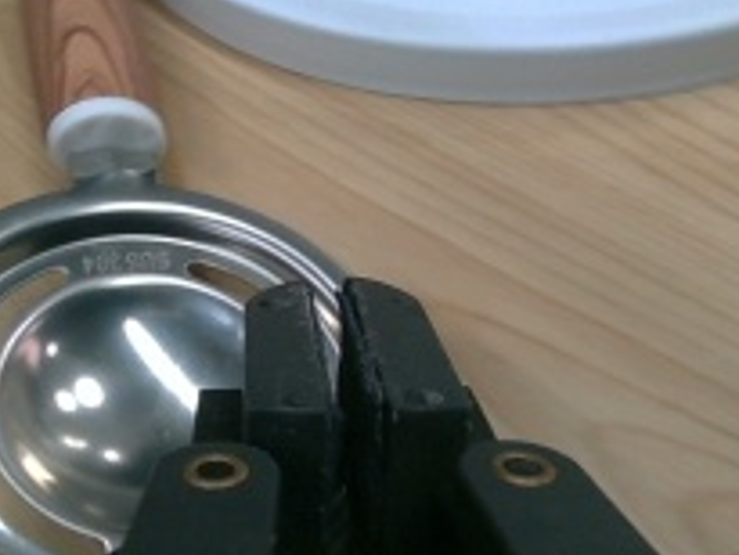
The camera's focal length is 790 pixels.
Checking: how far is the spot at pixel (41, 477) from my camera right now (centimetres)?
The spot at pixel (41, 477) sits 9.1 cm from the camera.
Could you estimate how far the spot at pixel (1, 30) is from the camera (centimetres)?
The spot at pixel (1, 30) has a depth from the camera of 17.2 cm.
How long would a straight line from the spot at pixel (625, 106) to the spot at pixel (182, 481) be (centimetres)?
distance from the spot at pixel (625, 106) to the spot at pixel (182, 481) is roughly 11.3 cm
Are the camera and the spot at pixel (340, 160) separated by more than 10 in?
no
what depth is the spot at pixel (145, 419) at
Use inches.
The spot at pixel (145, 419) lies at roughly 3.7 in from the camera.
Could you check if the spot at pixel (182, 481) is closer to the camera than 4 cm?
no
